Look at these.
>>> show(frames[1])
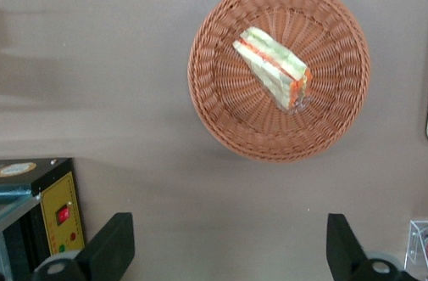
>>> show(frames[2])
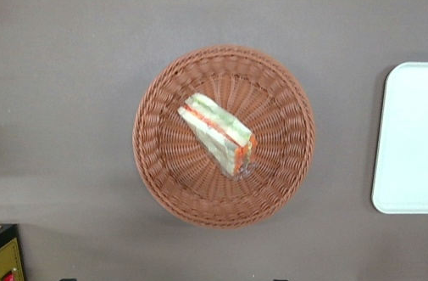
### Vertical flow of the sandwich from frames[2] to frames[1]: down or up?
up

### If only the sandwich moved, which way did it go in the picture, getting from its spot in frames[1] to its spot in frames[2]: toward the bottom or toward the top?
toward the bottom

